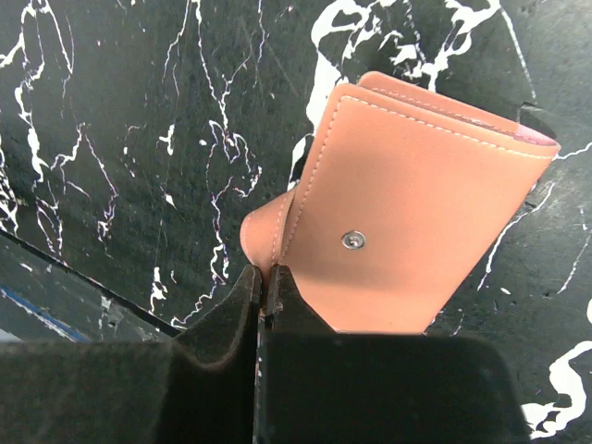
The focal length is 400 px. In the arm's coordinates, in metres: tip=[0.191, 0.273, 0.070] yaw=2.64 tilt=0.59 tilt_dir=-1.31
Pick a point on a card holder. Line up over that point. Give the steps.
Card holder: pixel (425, 166)
Spot straight below the gripper: (288, 250)
Offset right in the picture ≈ 0.047 m
Offset up in the picture ≈ 0.041 m
Picture right, in the arm's axes = (cos(yaw), sin(yaw)) = (cos(2.64), sin(2.64)) = (-0.877, 0.481)
Picture up, in the arm's axes = (-sin(yaw), cos(yaw)) = (-0.481, -0.877)
Move = offset right × picture right + offset up × picture up = 0.047 × (-0.877, 0.481) + 0.041 × (-0.481, -0.877) = (-0.061, -0.013) m
New position = tip + move = (0.191, 0.273) + (-0.061, -0.013) = (0.130, 0.260) m
Length of the move = √((-0.061)² + (-0.013)²) = 0.062 m
Already lined up (within 0.02 m)? 0.062 ≥ 0.02, so no
